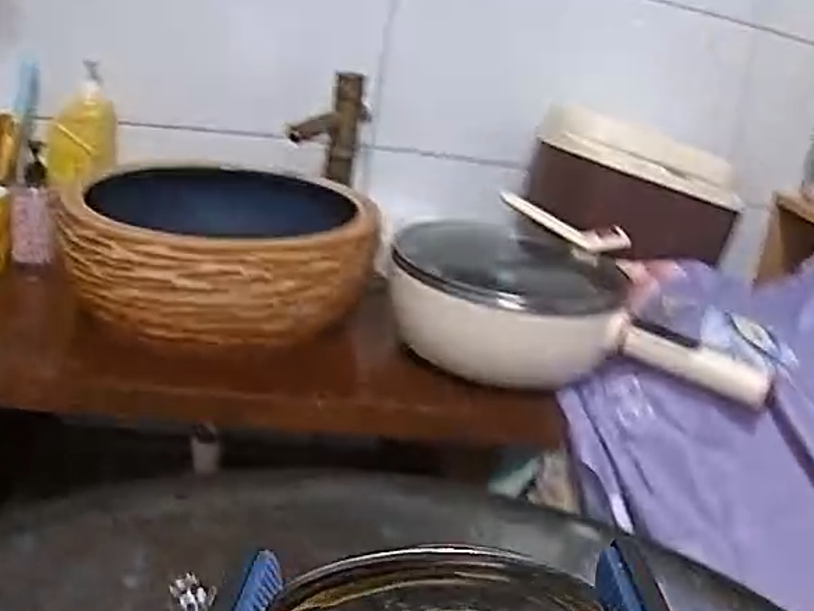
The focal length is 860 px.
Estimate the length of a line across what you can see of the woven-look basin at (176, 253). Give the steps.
Actual span ~ 34.4 cm
Edges: (63, 256), (372, 256)
Span in the image = 372 - 63 = 309 px
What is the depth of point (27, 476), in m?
0.99
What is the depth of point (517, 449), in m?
0.96
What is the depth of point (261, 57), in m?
1.16
